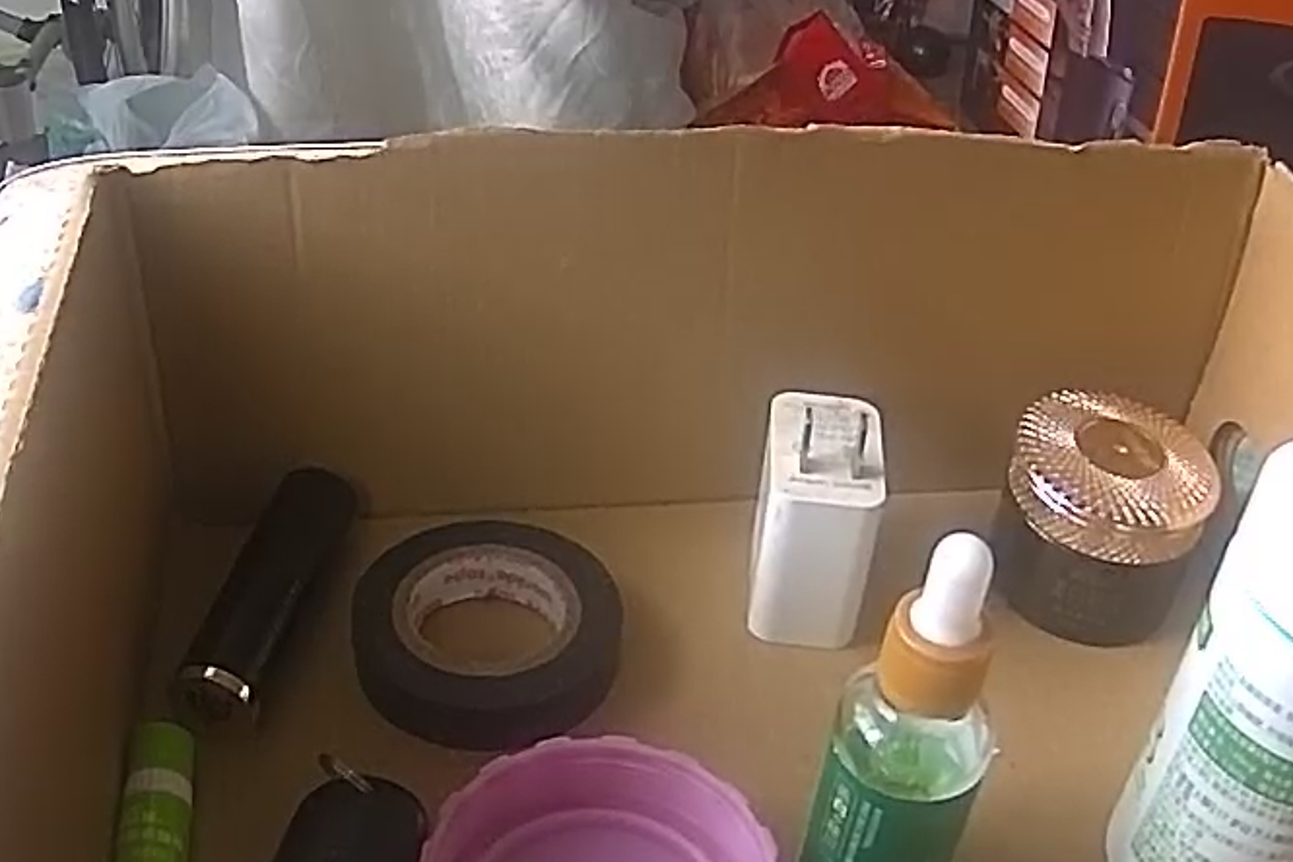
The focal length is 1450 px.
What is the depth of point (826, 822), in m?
0.287
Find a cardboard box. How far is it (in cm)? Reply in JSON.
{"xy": [563, 334], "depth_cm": 36.6}
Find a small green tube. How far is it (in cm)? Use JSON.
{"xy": [154, 816], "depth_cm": 30.9}
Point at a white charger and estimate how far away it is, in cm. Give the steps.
Pixel: (822, 439)
Edge pixels: (804, 644), (834, 394)
Apparent span = √((834 - 804)² + (644 - 394)²) = 252 px
Real span ≈ 6.3 cm
Distance = focal length × real span / apparent span = 1450 × 6.3 / 252 = 36.2 cm
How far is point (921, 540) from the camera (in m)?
0.390
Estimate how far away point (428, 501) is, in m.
0.398
